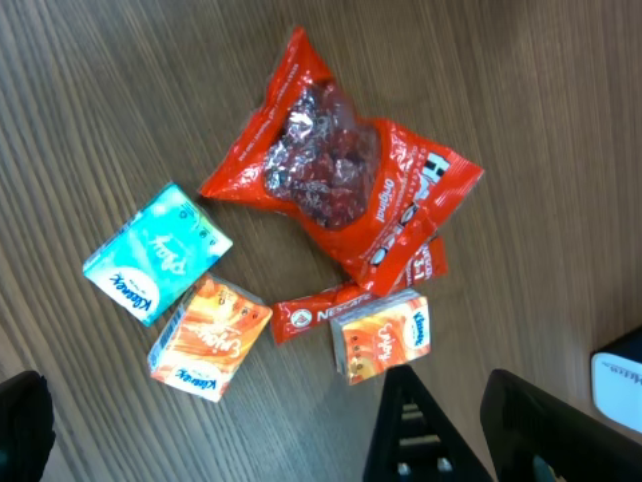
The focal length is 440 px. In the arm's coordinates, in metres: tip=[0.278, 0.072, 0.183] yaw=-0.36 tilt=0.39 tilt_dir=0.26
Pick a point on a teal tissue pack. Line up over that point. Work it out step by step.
Teal tissue pack: pixel (157, 252)
Going straight down, the gripper lands at: (172, 235)
Error right in the picture ~ -0.009 m
Error up in the picture ~ -0.009 m
Picture right, in the arm's axes = (cos(yaw), sin(yaw)) = (cos(-0.36), sin(-0.36)) = (0.936, -0.352)
Picture up, in the arm's axes = (-sin(yaw), cos(yaw)) = (0.352, 0.936)
Move = error right * picture right + error up * picture up = -0.009 * (0.936, -0.352) + (-0.009) * (0.352, 0.936) = (-0.012, -0.005) m
Goal = tip + move = (0.278, 0.072) + (-0.012, -0.005) = (0.266, 0.067) m
Length of the move = sqrt((-0.012)**2 + (-0.005)**2) = 0.013 m
Lined up before the move (within 0.02 m)? 0.013 < 0.02, so yes
